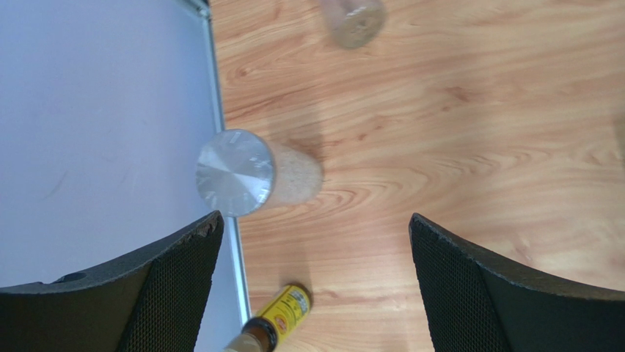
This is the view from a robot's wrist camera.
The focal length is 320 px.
When the spot at (127, 92) and the spot at (101, 185) are compared by distance to the camera, the closer is the spot at (101, 185).
The spot at (205, 291) sits 12.4 cm from the camera.
Checking the spot at (80, 239) against the spot at (144, 37), the farther from the camera turns out to be the spot at (144, 37).
From the viewpoint of this photo, the spot at (50, 81) is 26.0 cm away.
The spot at (50, 81) lies at a distance from the spot at (101, 185) of about 9.5 cm.
Relative to the camera, the spot at (378, 39) sits at a depth of 36.8 cm.
